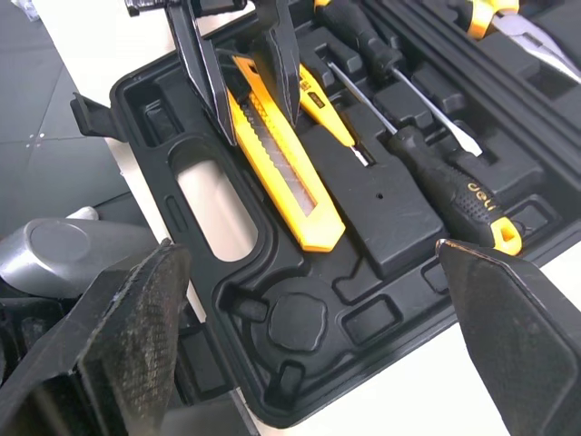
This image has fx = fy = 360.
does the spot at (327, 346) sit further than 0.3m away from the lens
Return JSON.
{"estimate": false}
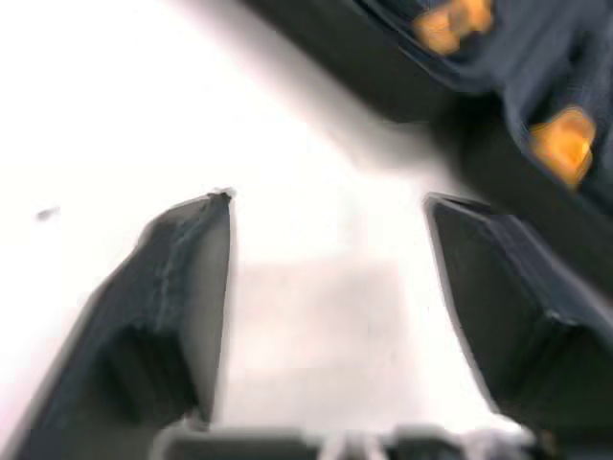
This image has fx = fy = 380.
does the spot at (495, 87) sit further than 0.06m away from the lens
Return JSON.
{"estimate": true}
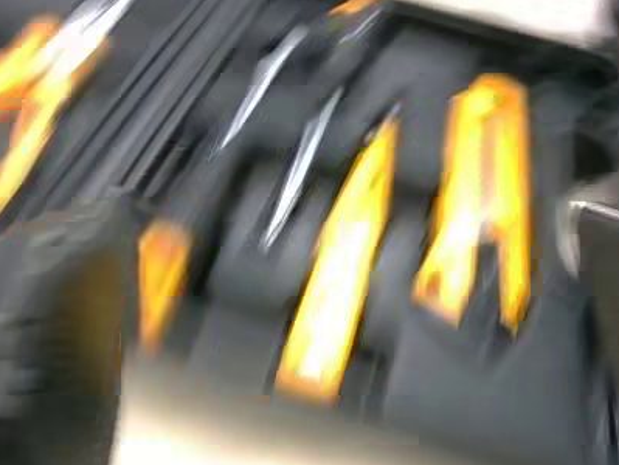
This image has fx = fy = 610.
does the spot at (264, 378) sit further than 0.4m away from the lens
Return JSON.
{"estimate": false}
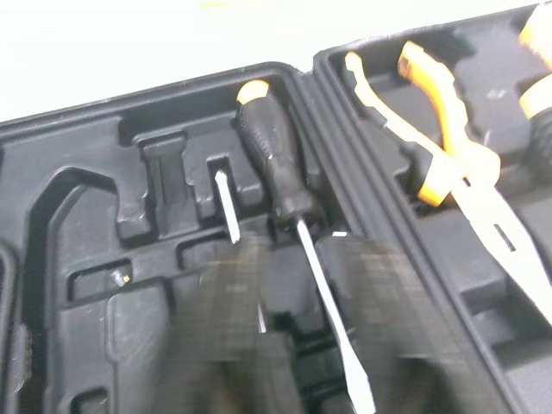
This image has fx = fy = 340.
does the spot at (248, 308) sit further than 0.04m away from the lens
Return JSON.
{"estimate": true}
